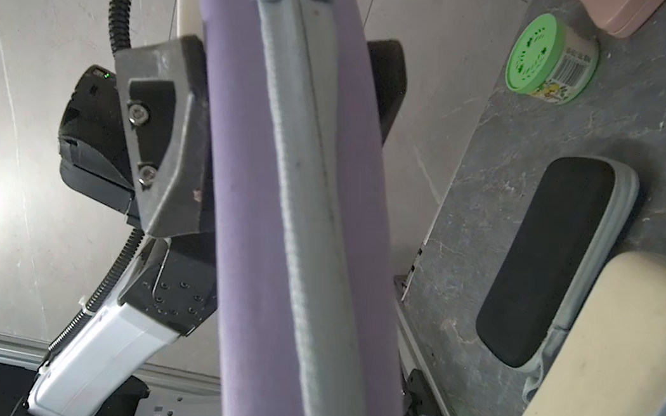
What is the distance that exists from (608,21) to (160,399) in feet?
1.735

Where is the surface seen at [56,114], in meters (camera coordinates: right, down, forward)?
(-0.396, -0.123, 0.615)

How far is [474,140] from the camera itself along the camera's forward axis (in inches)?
23.42

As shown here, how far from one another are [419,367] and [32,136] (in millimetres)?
630

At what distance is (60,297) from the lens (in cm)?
70.5

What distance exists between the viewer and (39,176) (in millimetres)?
638

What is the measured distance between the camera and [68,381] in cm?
32.5

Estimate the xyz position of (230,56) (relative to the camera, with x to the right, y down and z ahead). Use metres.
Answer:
(-0.017, -0.023, 0.072)

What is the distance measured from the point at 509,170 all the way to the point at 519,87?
0.097 m

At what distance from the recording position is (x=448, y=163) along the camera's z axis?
704 millimetres

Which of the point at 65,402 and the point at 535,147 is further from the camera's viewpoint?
the point at 535,147

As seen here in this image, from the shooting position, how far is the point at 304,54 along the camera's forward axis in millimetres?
70

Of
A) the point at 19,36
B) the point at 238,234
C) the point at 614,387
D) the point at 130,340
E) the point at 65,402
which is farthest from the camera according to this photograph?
the point at 19,36

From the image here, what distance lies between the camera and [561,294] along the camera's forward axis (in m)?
0.331

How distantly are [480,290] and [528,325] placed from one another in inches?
5.80

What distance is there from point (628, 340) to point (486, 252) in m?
0.244

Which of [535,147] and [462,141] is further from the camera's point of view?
[462,141]

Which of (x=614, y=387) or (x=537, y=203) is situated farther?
(x=537, y=203)

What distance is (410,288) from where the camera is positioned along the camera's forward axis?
66.4 centimetres

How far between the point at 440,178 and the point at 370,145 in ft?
2.169

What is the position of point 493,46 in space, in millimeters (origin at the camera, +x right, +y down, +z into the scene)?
(235, -218, 654)

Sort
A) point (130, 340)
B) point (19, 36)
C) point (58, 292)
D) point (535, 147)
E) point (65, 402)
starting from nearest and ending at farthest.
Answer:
point (130, 340)
point (65, 402)
point (535, 147)
point (19, 36)
point (58, 292)

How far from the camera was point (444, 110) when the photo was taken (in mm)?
676
